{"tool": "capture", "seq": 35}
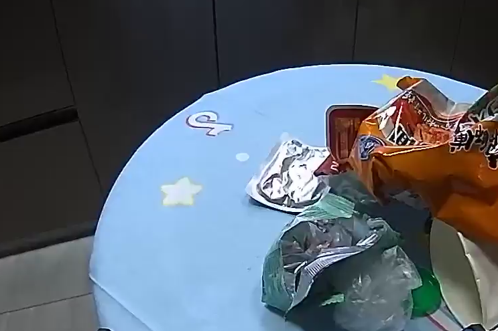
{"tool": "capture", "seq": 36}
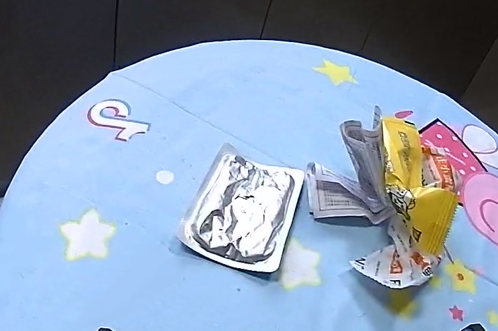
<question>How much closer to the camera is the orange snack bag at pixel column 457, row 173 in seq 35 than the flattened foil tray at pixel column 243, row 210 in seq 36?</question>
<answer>3.6 cm.</answer>
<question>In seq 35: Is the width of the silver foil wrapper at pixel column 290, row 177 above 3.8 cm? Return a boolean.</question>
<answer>True</answer>
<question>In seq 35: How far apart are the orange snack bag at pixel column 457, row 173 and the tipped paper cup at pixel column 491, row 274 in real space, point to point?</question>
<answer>7.0 cm.</answer>
